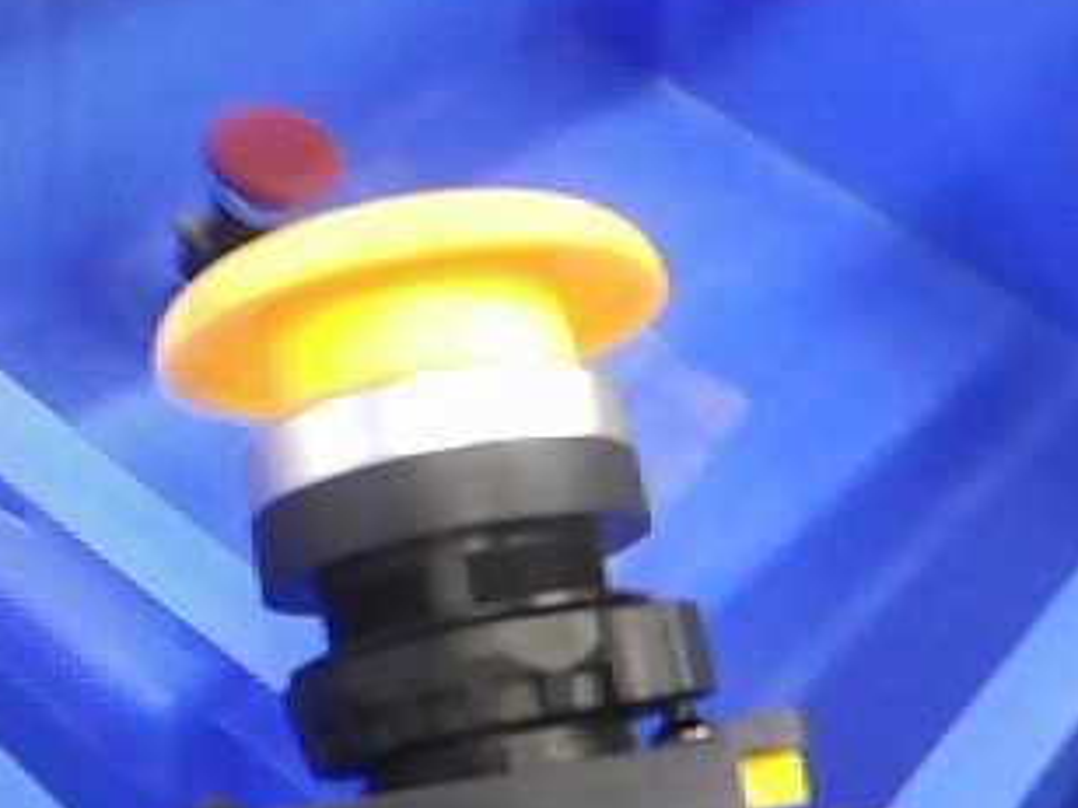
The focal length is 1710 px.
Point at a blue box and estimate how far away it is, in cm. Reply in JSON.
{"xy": [1030, 239], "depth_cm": 61.4}
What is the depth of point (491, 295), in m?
0.115
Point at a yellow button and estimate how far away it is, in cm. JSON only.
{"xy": [432, 281], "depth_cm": 11.3}
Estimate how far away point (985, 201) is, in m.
0.618
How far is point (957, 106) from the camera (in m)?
0.606
